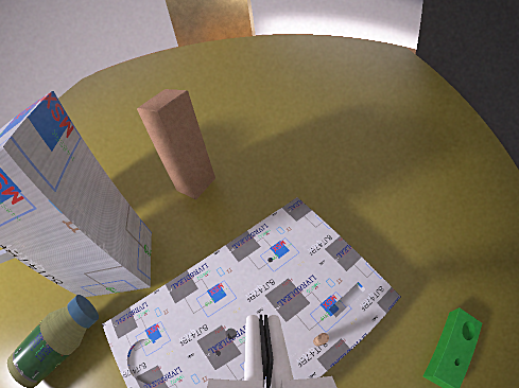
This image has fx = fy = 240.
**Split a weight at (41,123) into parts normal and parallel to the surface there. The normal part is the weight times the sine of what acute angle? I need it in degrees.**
around 0°

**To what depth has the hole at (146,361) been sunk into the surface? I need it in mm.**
around 3 mm

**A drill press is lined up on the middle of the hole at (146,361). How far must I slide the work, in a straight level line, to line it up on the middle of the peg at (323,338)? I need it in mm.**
around 125 mm

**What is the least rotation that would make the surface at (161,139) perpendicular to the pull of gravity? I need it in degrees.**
around 90°

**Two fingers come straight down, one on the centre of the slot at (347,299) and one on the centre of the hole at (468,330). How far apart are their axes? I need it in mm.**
around 122 mm

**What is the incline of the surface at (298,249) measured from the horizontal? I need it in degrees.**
around 0°

